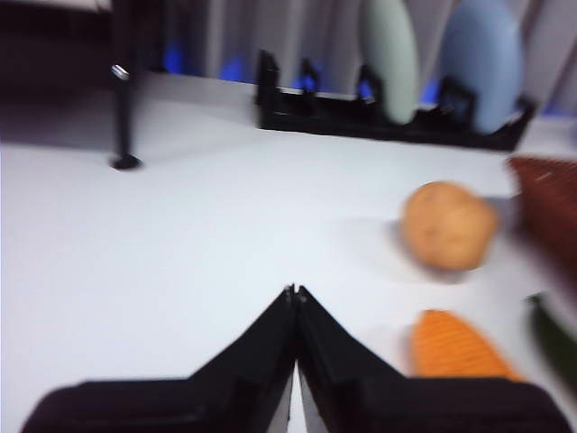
camera-to-pixel (354, 220) distance	40 cm
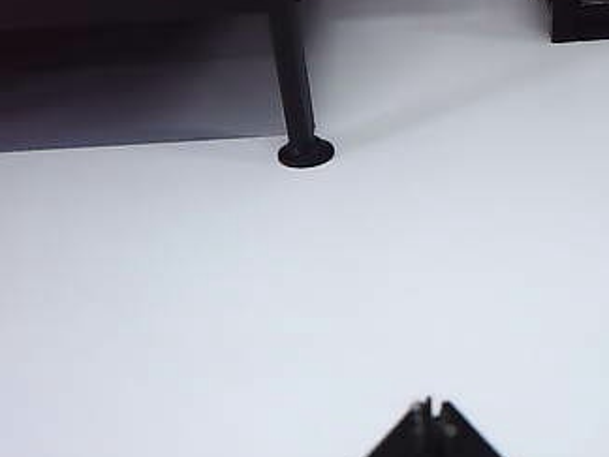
camera-to-pixel (59, 286) distance	37 cm
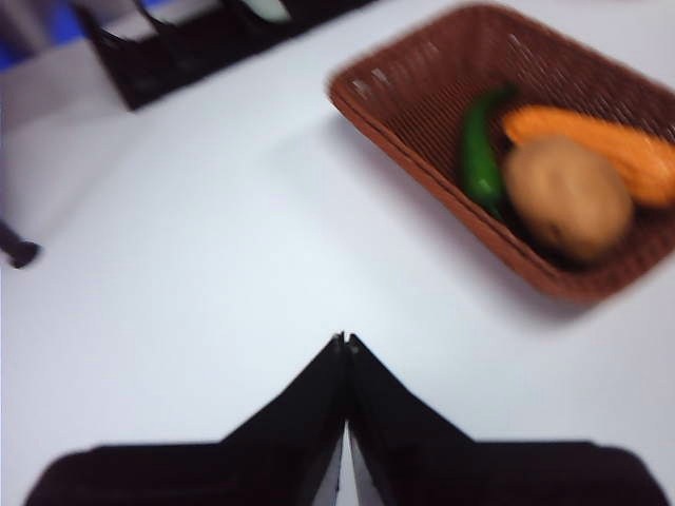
camera-to-pixel (616, 115) distance	41 cm
